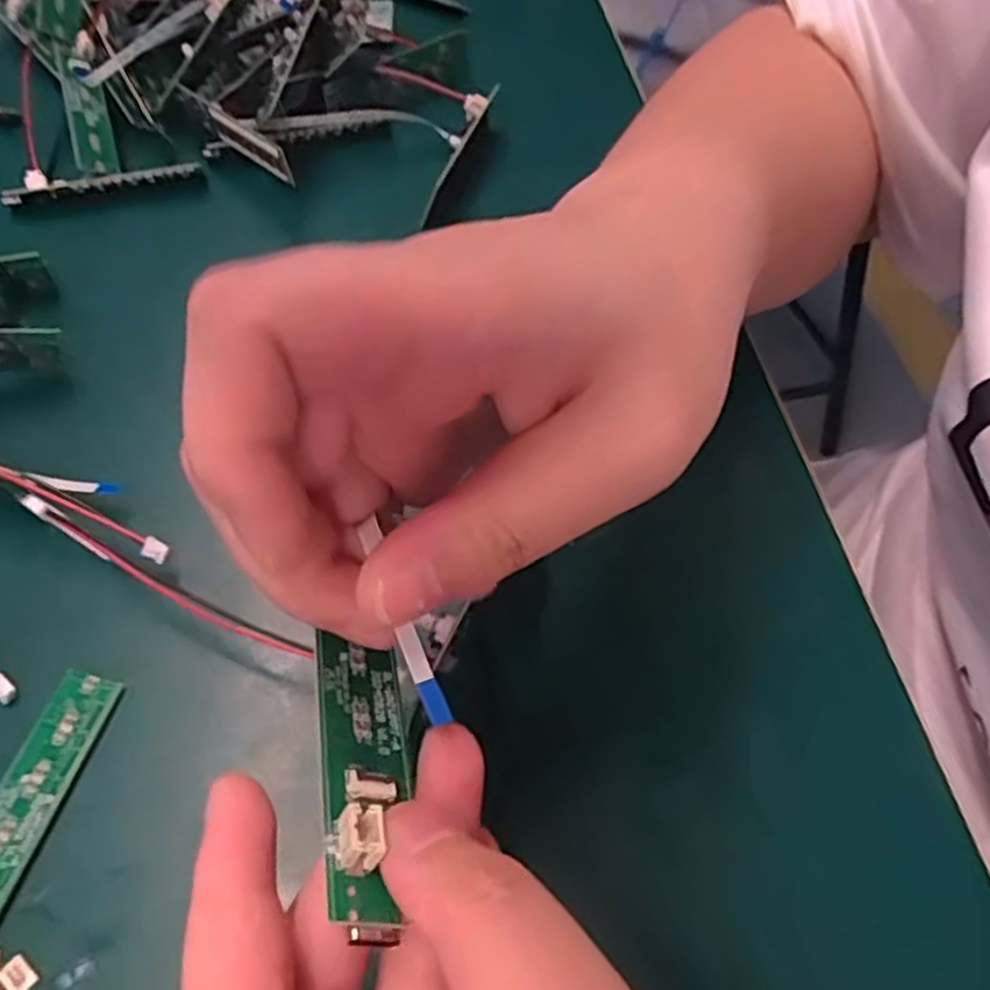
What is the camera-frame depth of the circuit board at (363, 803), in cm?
14.3
